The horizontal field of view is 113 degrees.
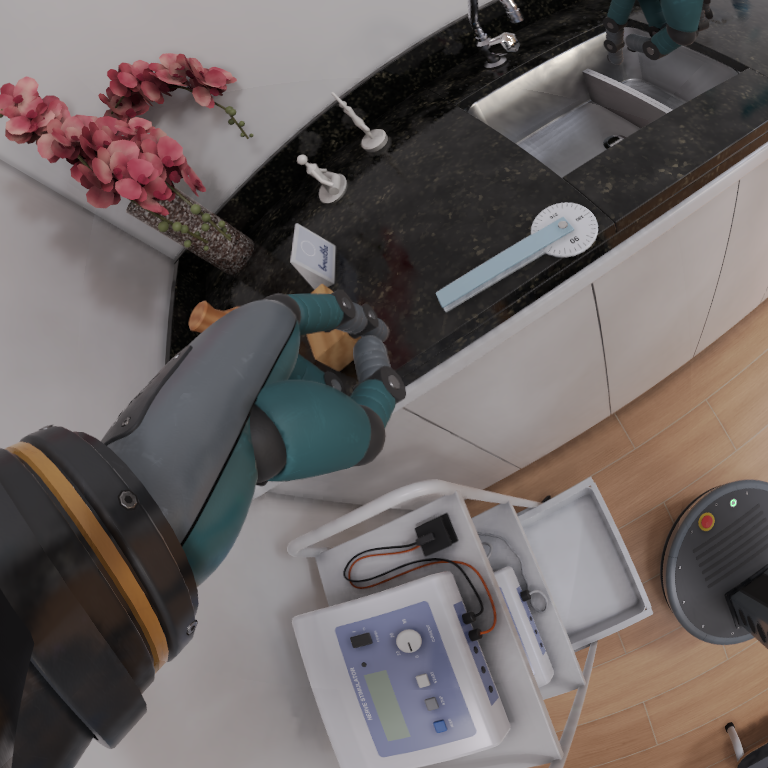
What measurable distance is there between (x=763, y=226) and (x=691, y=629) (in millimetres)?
960

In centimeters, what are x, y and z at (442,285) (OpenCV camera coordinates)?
(7.0, -11.9, 45.7)

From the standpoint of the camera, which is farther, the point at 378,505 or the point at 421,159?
the point at 421,159

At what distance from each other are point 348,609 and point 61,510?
1.577 ft

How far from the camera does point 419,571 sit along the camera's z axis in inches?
20.44

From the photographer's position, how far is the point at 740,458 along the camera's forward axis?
84.1 centimetres

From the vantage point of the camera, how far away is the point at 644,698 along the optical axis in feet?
2.44

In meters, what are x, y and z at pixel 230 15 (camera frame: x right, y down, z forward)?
(-0.273, -0.656, 0.435)

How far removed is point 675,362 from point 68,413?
137.8 cm

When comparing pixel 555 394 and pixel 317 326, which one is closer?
pixel 317 326

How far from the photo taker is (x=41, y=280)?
465mm

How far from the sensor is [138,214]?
0.58 m

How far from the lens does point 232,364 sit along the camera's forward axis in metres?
0.10

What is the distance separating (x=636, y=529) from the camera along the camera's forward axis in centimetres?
98.0

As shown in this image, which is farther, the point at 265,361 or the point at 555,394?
the point at 555,394

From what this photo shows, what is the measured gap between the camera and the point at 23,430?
35.2 centimetres

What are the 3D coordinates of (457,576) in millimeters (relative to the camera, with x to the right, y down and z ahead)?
(101, 265, 487)

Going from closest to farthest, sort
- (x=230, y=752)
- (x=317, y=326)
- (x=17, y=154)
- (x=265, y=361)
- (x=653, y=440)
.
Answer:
(x=265, y=361) → (x=317, y=326) → (x=230, y=752) → (x=17, y=154) → (x=653, y=440)

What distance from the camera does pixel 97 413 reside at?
474 mm

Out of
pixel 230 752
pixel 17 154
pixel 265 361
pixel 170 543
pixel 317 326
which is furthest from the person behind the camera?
pixel 17 154

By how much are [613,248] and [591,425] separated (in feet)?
2.68

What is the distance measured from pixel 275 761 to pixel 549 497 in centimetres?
106.3

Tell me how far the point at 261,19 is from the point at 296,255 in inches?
19.27
